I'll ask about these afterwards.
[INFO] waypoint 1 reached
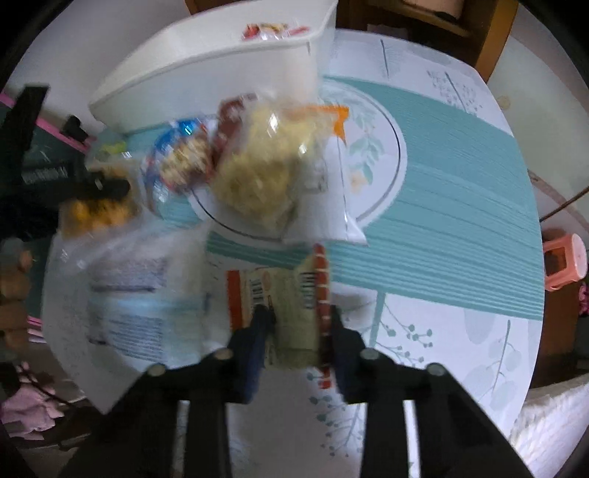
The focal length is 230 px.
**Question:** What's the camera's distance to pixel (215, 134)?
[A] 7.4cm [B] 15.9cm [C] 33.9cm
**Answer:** B

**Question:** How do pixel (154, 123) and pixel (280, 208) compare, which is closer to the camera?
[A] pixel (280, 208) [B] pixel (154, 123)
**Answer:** A

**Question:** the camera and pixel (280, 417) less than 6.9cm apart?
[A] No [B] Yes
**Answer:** A

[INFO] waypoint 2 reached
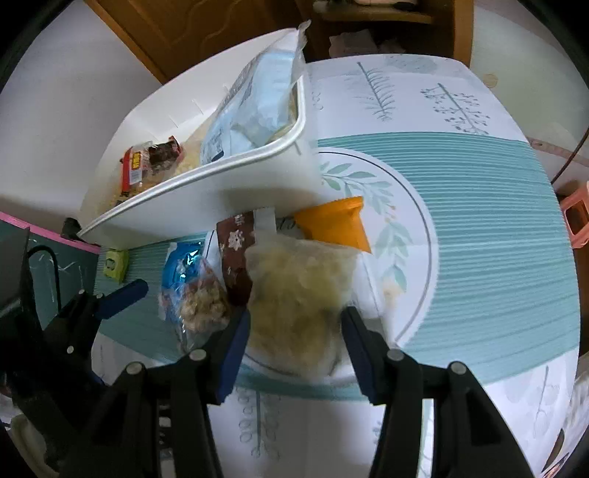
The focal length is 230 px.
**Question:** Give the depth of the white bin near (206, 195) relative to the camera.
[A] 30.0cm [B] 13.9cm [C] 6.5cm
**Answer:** B

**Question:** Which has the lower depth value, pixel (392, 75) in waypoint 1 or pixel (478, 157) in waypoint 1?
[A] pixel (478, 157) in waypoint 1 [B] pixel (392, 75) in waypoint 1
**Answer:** A

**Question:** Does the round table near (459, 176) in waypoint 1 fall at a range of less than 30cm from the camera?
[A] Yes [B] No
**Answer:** A

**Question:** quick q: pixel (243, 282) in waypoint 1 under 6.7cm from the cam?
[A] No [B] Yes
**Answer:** A

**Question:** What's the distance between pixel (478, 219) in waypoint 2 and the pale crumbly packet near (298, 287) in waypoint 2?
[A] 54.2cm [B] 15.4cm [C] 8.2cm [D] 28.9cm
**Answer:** B

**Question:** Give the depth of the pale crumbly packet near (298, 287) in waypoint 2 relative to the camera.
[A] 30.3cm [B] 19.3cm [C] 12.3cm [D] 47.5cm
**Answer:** C

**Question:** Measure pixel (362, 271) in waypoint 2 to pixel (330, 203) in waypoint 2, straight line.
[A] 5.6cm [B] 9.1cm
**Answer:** A

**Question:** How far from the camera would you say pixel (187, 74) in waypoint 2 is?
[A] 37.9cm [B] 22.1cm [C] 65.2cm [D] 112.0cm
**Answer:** B

